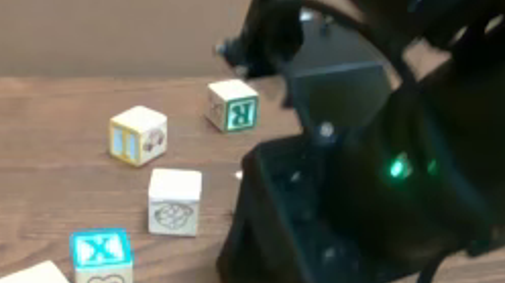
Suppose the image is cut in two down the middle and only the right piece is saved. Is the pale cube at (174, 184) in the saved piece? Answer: no
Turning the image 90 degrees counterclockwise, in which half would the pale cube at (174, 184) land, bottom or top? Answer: bottom
